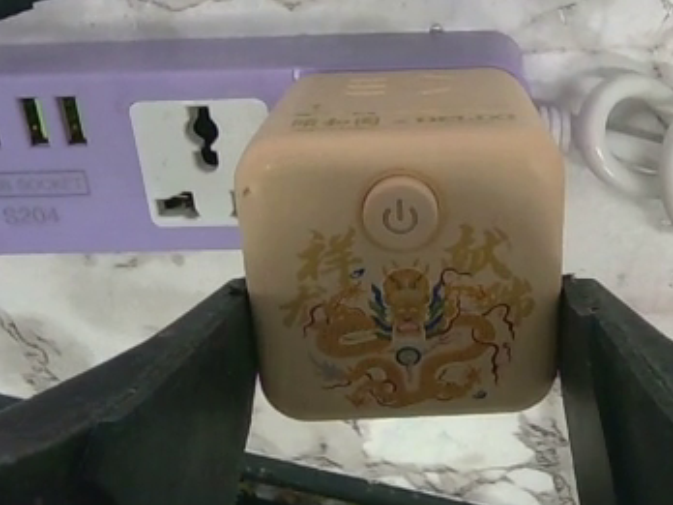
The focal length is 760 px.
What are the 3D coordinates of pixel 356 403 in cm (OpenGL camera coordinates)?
(0.4, -2.7, -14.0)

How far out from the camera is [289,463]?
0.926 ft

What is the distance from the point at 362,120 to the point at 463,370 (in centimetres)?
4.7

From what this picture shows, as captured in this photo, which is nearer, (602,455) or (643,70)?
(602,455)

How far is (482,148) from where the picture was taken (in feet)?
0.392

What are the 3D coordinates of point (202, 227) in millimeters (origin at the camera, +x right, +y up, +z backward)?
(-34, 7, -203)

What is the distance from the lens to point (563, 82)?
201 mm

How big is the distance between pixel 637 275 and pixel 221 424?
0.506 ft

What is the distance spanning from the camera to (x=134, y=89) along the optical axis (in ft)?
0.615

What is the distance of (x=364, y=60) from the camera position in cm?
18.1

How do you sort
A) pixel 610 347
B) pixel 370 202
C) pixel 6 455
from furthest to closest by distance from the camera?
pixel 370 202 → pixel 610 347 → pixel 6 455

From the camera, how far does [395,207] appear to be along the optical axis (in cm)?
12.3

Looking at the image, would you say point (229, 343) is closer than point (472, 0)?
Yes

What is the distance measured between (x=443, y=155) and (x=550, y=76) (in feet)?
0.317

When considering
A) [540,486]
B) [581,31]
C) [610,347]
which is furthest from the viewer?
[540,486]

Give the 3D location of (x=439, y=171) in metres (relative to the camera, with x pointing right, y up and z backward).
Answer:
(0.017, 0.013, -0.121)

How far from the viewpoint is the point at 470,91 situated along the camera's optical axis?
0.476 feet

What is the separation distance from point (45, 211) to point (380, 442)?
5.29 inches

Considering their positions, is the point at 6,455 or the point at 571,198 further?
the point at 571,198

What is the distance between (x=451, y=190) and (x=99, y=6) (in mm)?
133

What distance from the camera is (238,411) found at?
0.422 feet

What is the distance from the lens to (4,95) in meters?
0.193

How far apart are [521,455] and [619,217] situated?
0.097m
